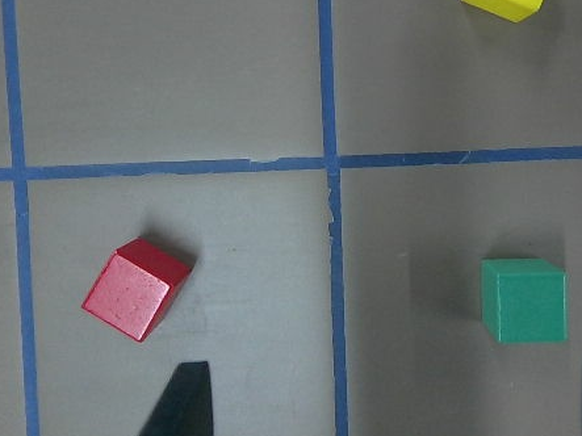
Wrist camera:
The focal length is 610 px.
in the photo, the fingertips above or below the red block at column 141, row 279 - Below
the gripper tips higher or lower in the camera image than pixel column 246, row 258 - Lower
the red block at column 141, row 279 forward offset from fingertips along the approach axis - 261mm
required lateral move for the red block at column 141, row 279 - Left
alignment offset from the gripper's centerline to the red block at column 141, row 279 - 155mm to the left; 59mm down
